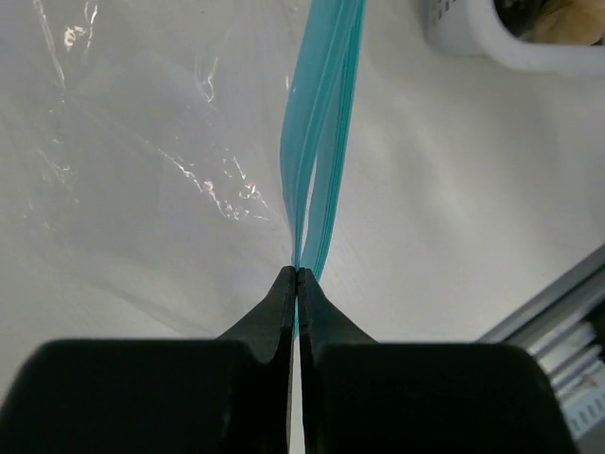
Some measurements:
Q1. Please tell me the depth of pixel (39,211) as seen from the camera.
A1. 24.3 cm

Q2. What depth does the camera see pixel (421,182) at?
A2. 30.3 cm

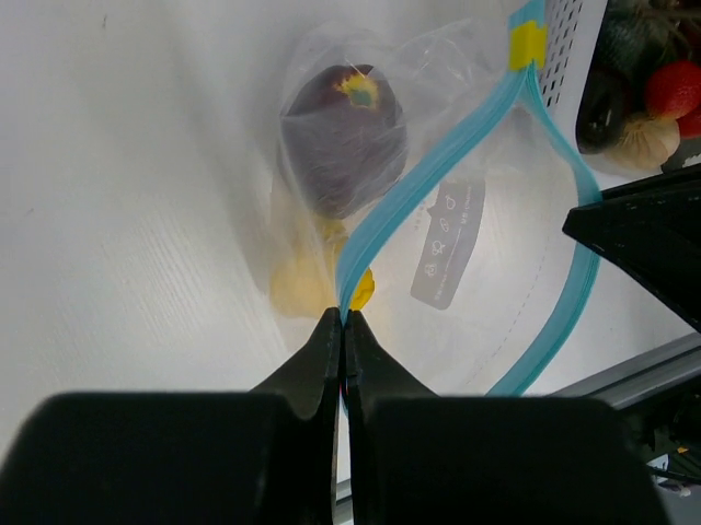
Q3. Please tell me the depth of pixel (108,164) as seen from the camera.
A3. 28.4 cm

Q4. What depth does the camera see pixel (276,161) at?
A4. 30.7 cm

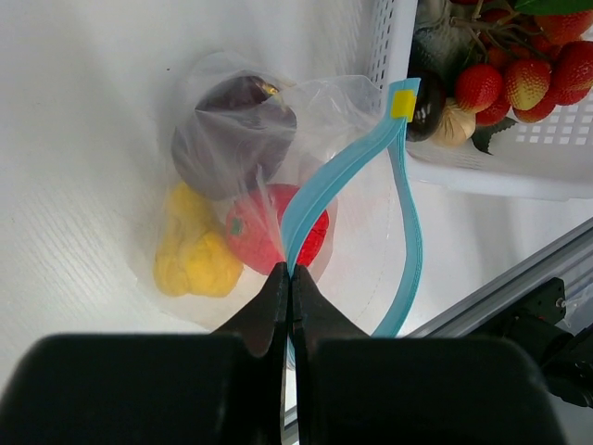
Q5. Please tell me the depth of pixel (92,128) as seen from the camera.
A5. 25.9 cm

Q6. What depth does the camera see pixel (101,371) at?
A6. 3.1 cm

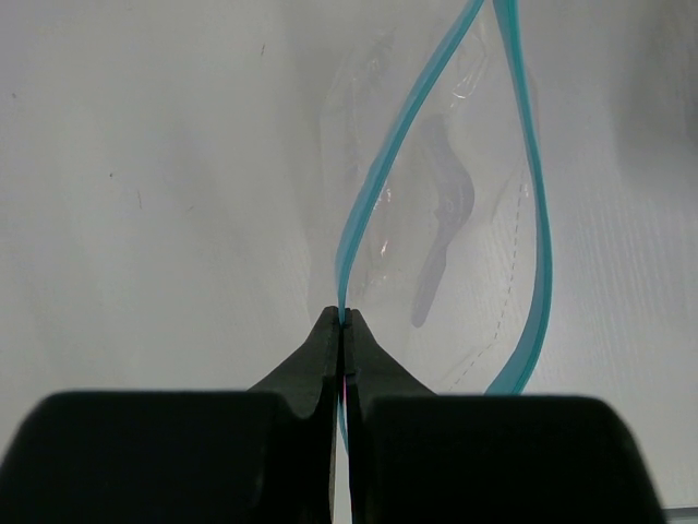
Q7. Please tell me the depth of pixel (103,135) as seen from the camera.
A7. 34.1 cm

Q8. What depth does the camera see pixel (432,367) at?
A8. 32.4 cm

